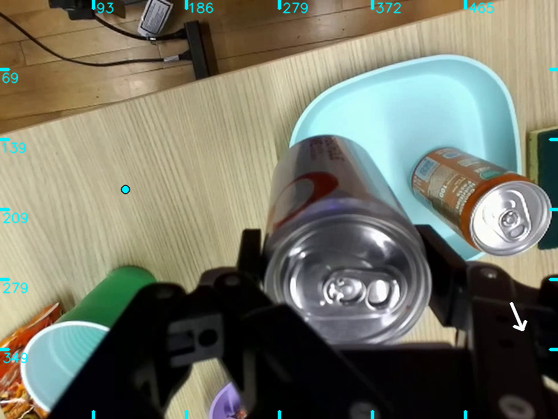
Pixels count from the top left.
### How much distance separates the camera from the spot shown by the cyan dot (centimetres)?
About 38.1 cm

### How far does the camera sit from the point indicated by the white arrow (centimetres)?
About 9.1 cm

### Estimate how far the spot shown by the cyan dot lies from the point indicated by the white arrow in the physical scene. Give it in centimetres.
About 35.0 cm

